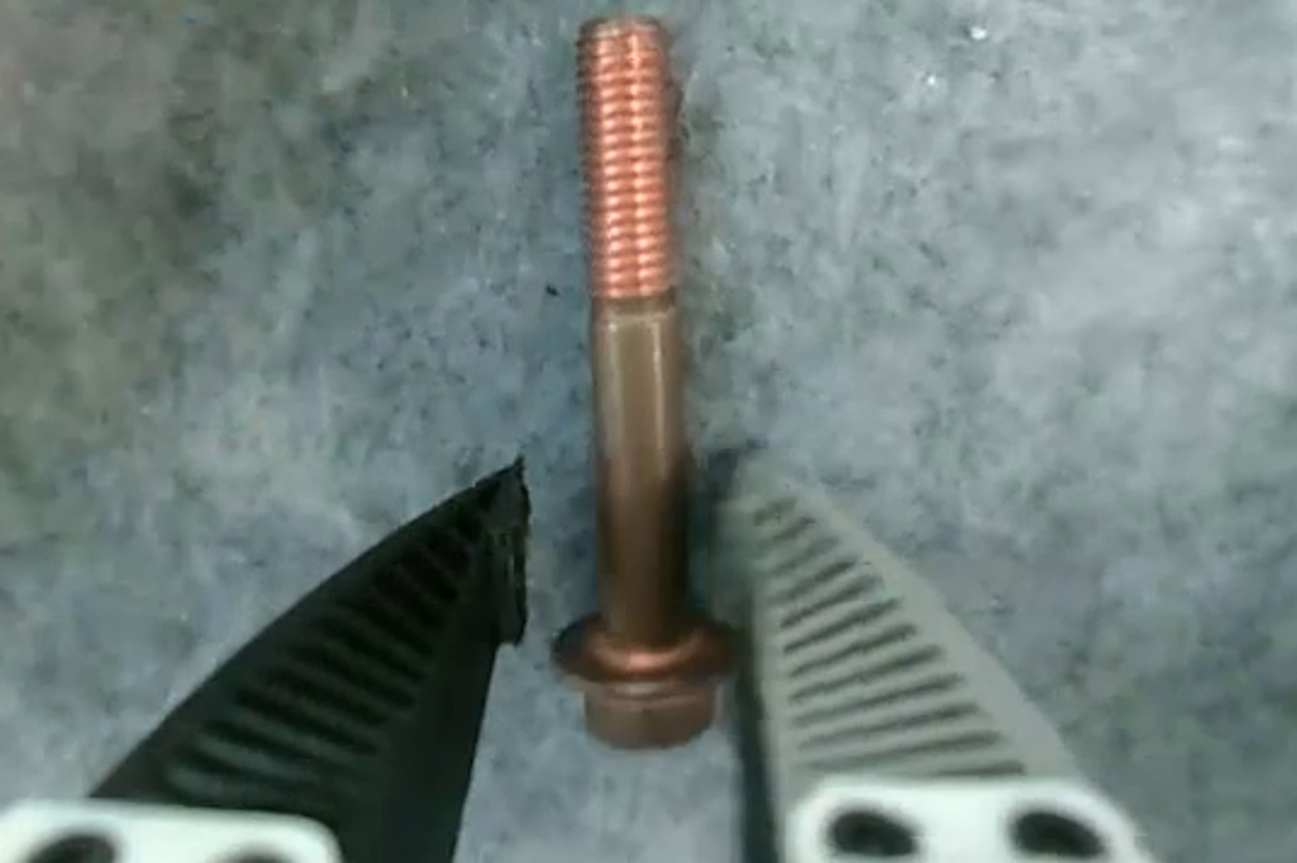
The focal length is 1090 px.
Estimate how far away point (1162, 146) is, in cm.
11.2
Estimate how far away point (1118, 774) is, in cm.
12.9
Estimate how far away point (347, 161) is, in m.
0.122
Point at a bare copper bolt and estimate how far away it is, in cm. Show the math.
Position in the image: (636, 381)
Endpoints: (642, 20), (642, 745)
Size in the image = 745 - 20 = 725 px
Physical size ~ 7.5 cm
Distance = focal length * physical size / size in the image = 1090 * 7.5 / 725 = 11.3 cm
